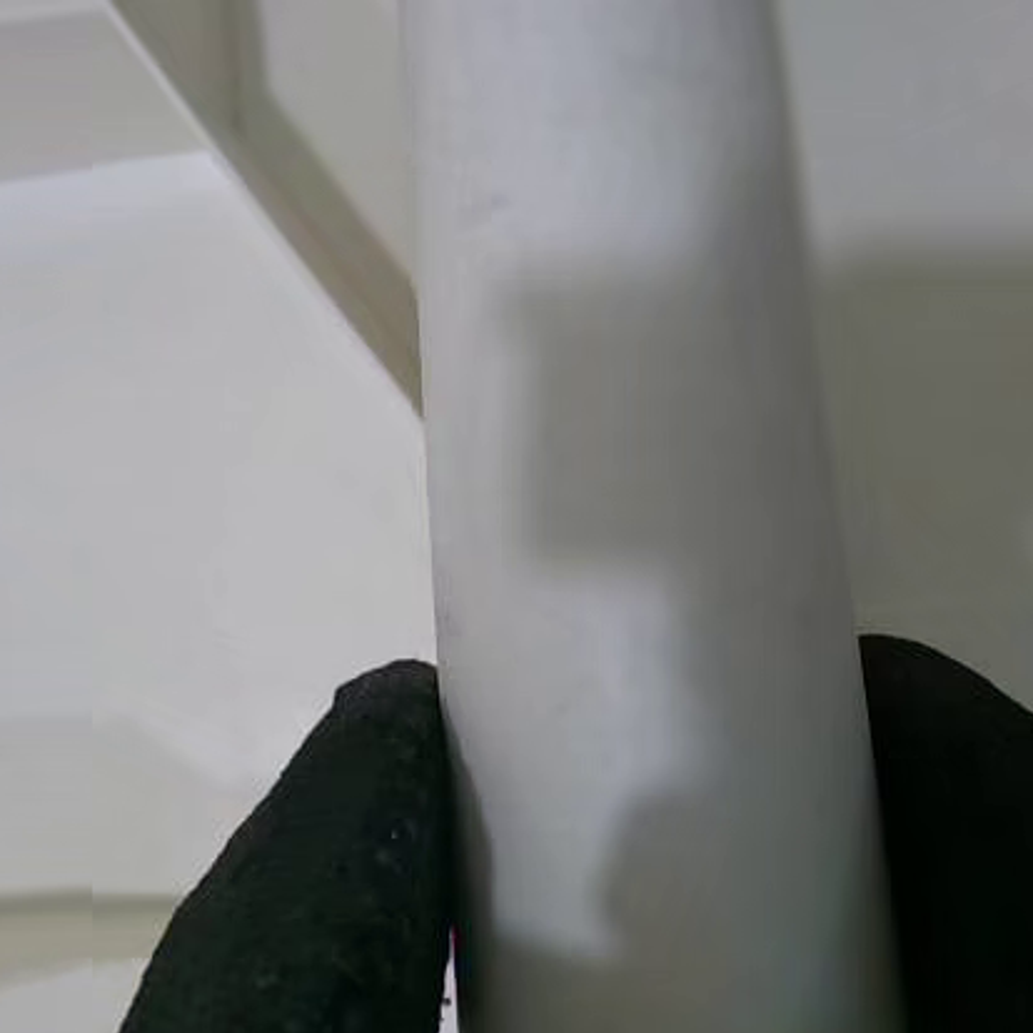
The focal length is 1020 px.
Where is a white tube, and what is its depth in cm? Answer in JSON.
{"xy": [679, 1011], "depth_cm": 7.3}
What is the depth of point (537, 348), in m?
0.081
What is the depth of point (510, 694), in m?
0.080
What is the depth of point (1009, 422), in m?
0.140
